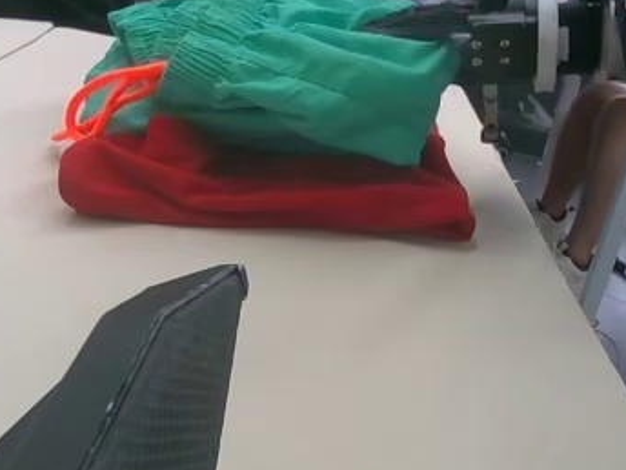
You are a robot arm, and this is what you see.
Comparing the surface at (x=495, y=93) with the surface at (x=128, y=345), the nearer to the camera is the surface at (x=128, y=345).
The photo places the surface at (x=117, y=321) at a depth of 0.08 meters.
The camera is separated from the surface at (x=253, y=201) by 0.38 meters.
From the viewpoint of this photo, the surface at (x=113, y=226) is 0.38 meters away.
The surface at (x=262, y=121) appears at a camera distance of 0.39 meters.
